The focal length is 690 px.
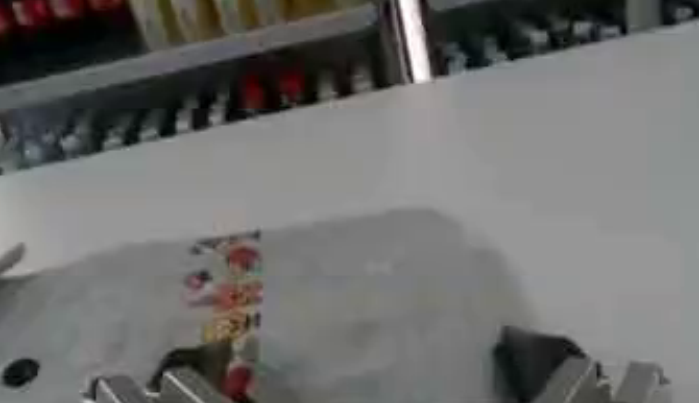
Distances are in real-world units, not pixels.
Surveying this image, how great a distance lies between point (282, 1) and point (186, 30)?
0.604ft

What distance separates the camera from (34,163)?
1325mm

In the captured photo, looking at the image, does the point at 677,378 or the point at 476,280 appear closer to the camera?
the point at 677,378

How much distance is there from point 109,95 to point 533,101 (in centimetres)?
123.5

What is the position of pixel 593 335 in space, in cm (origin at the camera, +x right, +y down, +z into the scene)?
(8.9, 4.9, 25.1)

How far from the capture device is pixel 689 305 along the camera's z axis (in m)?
0.26

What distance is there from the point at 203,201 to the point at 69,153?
1.01 meters

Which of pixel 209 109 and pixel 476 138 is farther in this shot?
pixel 209 109

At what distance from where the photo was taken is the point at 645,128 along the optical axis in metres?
0.40

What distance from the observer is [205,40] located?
4.167ft

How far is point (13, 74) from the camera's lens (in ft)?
4.23

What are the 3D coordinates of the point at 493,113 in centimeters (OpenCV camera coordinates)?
(9.7, -5.9, 46.8)

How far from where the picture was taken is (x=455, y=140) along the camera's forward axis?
440 millimetres

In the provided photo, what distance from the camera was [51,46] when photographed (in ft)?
4.25

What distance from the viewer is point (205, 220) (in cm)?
40.8

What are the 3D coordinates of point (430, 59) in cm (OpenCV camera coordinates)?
(14.2, -24.7, 120.7)

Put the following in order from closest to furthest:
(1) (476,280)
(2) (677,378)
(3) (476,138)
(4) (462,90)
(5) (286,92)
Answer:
1. (2) (677,378)
2. (1) (476,280)
3. (3) (476,138)
4. (4) (462,90)
5. (5) (286,92)

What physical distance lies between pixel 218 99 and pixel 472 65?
1.711 ft

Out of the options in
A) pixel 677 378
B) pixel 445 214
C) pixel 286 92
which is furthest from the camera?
pixel 286 92

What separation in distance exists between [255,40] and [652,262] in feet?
3.49

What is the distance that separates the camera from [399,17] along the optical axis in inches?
45.99

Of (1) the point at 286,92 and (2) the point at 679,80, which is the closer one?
(2) the point at 679,80

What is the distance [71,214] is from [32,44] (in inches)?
38.24
